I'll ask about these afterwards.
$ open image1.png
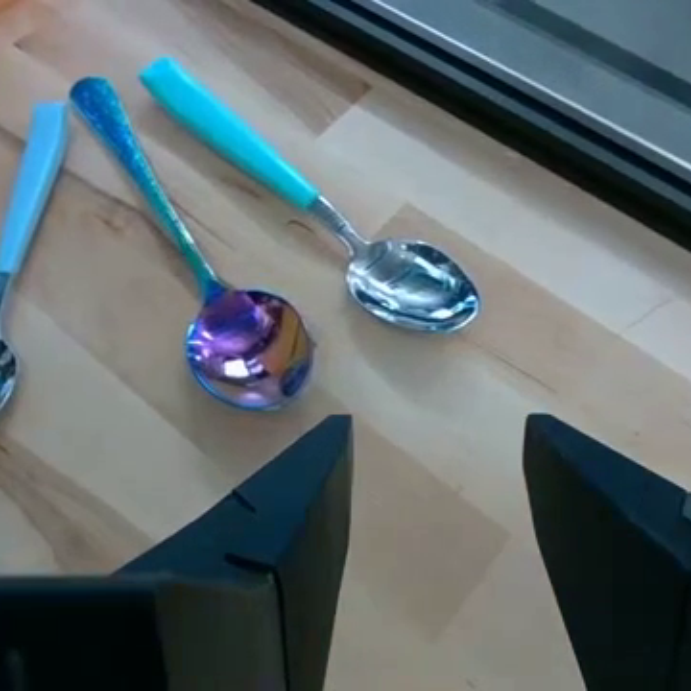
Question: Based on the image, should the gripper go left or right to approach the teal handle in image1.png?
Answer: left

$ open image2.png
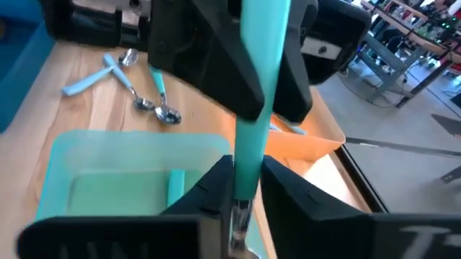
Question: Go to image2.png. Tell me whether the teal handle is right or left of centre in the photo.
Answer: left

